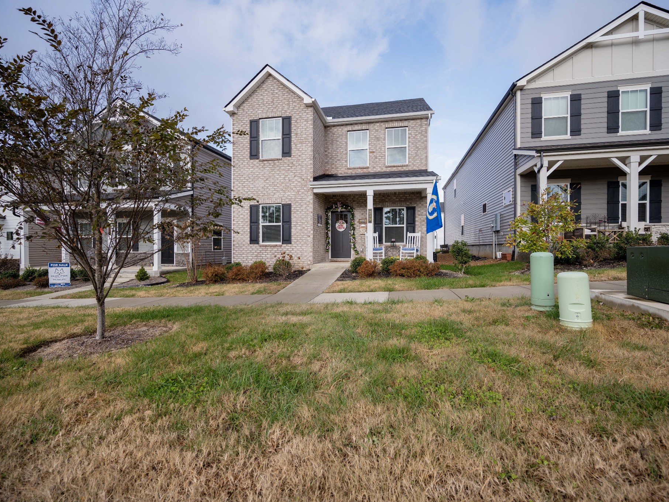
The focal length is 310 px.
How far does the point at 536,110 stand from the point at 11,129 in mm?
14994

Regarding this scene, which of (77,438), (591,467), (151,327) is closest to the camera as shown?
(591,467)

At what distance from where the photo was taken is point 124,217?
5.11 meters

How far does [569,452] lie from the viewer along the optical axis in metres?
1.72

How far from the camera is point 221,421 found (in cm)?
218

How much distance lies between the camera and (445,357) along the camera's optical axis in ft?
9.84

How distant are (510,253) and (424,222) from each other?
4158 millimetres

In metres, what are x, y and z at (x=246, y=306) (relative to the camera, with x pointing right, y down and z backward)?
(-1.71, 1.09, -6.09)

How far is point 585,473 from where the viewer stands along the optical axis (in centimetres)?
157

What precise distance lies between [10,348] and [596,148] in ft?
49.2

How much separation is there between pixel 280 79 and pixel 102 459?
13522 millimetres

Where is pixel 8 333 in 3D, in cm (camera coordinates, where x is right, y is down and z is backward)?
(-493, 124, -482)

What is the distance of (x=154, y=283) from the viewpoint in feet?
37.5

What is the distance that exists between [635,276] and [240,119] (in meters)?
13.3

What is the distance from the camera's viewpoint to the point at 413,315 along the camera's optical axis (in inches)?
184

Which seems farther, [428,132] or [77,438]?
[428,132]

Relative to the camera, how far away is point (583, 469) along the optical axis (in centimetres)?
159

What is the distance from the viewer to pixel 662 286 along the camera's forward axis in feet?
12.7

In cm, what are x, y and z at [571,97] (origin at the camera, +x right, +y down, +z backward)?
(932, -606, -1191)

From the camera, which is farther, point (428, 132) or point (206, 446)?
point (428, 132)

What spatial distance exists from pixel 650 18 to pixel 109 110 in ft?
58.1

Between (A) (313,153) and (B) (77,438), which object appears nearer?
(B) (77,438)

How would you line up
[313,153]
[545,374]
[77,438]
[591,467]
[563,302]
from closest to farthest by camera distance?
[591,467]
[77,438]
[545,374]
[563,302]
[313,153]
